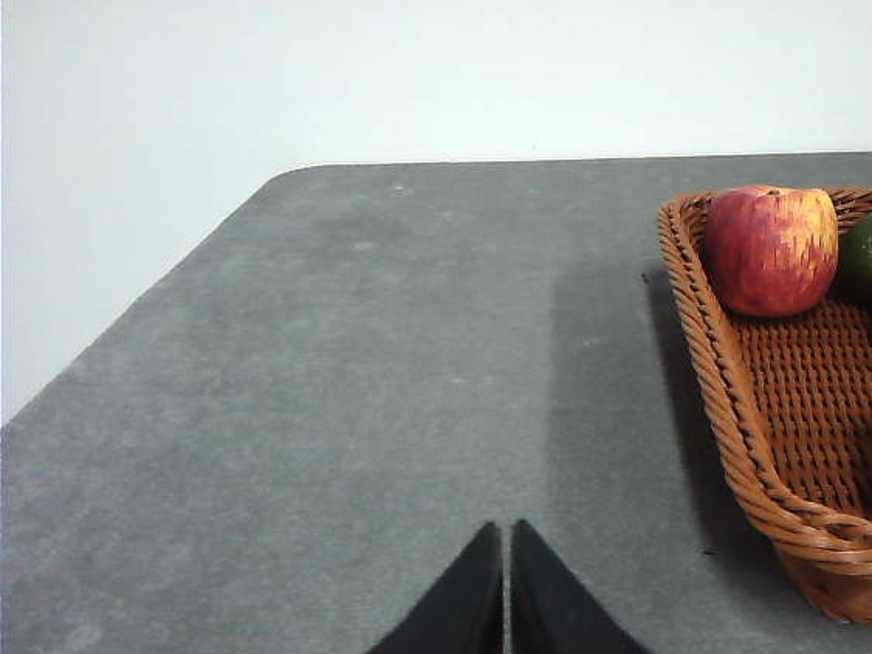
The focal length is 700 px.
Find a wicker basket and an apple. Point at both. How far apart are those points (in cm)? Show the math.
Wicker basket: pixel (790, 386), depth: about 34.2 cm
Apple: pixel (772, 236), depth: about 35.9 cm
Difference across the image: about 7.6 cm
Depth difference = 35.9 - 34.2 = 1.7 cm
Straight-line distance = sqrt(difference across the image^2 + depth difference^2) = sqrt(7.6^2 + 1.7^2) = 7.8 cm
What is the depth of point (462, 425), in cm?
34.3
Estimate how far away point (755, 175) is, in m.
0.642
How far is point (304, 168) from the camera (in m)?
0.721
